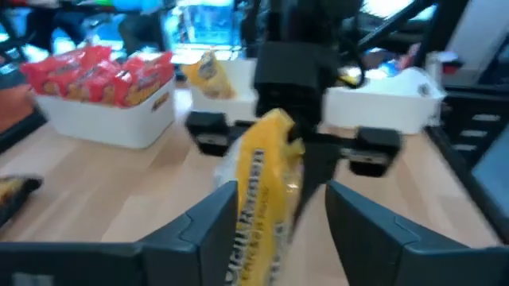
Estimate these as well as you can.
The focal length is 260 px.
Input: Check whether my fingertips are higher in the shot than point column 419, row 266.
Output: yes
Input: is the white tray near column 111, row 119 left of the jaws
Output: yes
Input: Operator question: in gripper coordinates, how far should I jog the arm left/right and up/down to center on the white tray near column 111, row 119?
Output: 22.9 cm to the left, 3.9 cm down
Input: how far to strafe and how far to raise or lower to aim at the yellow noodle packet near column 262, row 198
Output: 0.7 cm to the left, 1.1 cm down
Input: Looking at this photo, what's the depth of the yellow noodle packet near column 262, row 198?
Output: 12.4 cm
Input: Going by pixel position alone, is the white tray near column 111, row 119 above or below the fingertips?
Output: above
